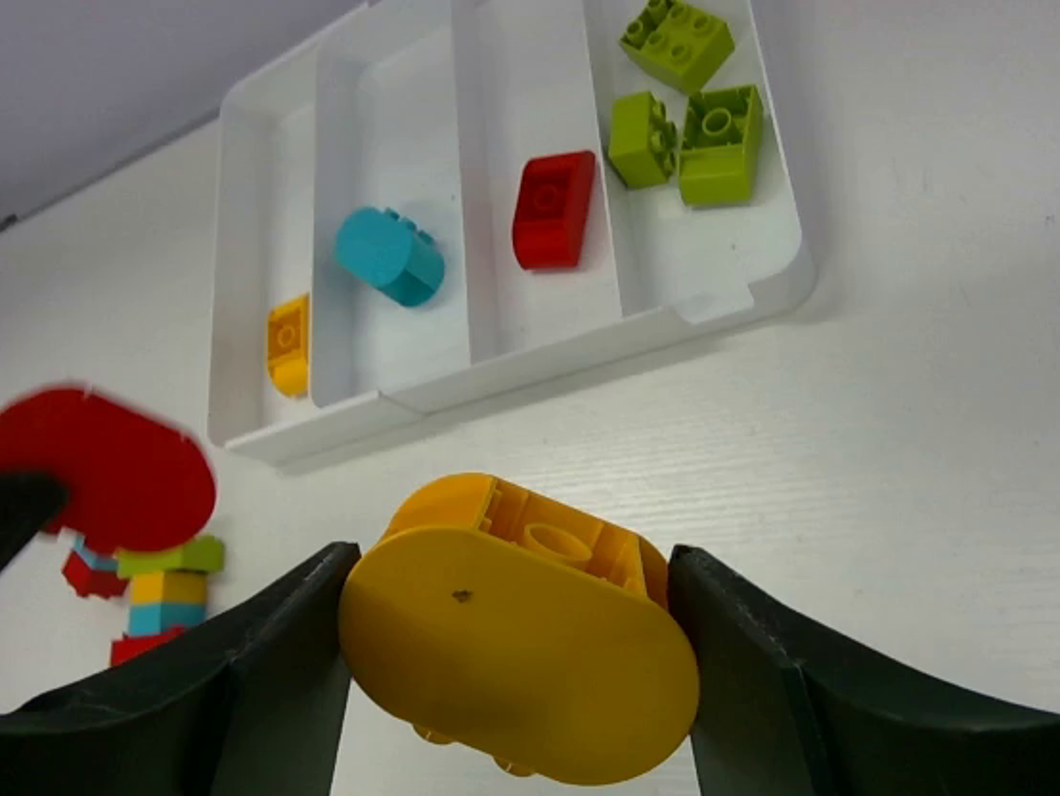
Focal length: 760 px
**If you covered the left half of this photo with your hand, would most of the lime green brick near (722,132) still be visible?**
yes

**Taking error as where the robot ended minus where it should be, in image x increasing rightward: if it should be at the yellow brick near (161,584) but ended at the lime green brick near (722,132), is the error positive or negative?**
positive

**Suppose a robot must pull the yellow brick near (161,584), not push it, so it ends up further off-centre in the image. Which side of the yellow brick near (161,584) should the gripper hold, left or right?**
left

